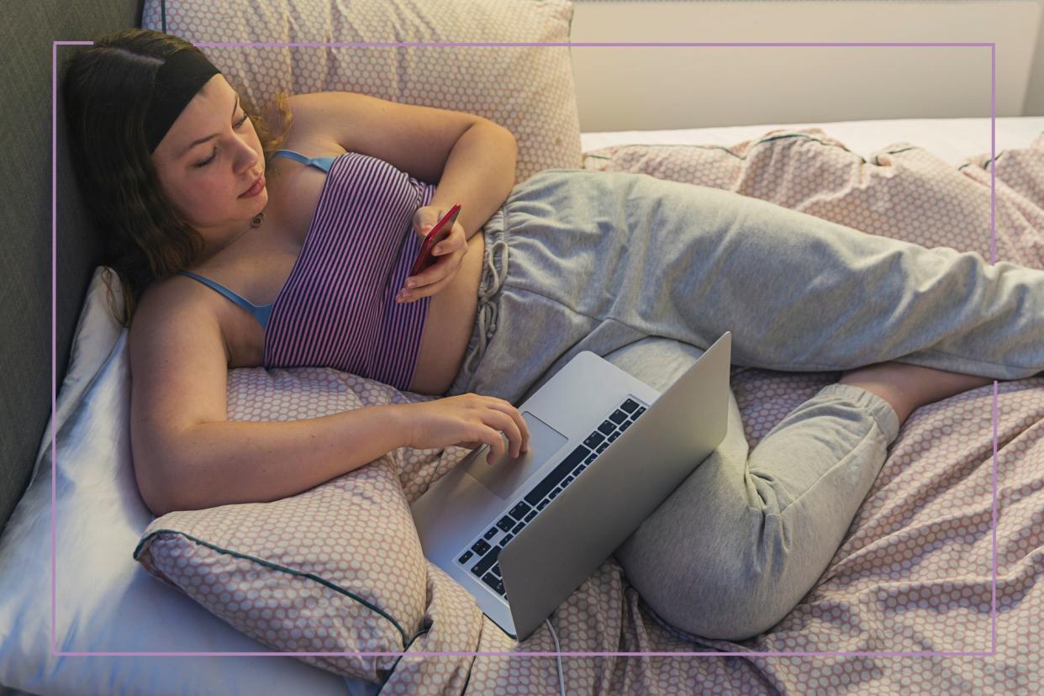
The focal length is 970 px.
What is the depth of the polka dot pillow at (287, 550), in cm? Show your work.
Edges: (135, 558), (424, 558)
Physical span ~ 27.5 cm
Span in the image = 424 - 135 = 289 px
Distance = focal length * physical span / span in the image = 970 * 27.5 / 289 = 92.3 cm
